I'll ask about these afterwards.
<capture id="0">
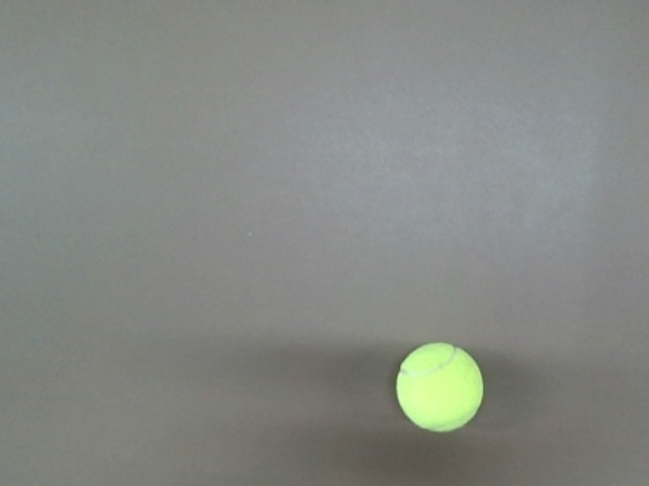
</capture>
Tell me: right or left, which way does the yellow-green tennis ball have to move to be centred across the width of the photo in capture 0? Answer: left
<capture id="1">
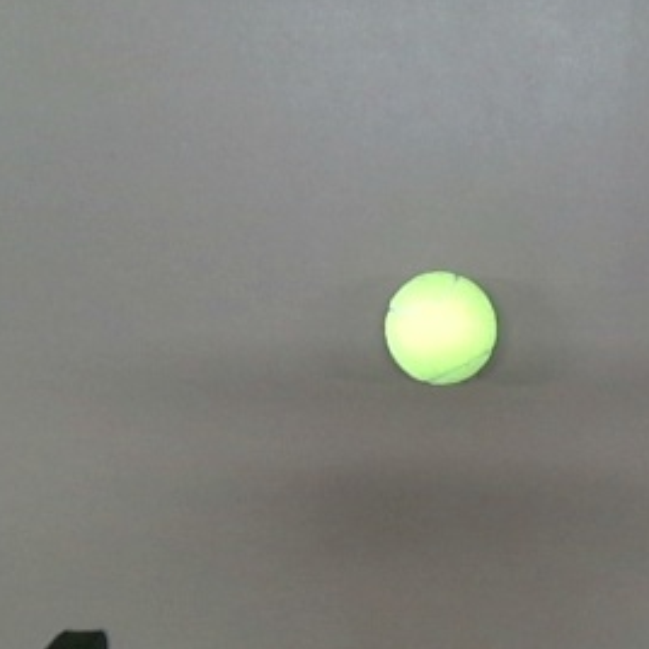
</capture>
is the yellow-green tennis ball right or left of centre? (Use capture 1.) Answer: right
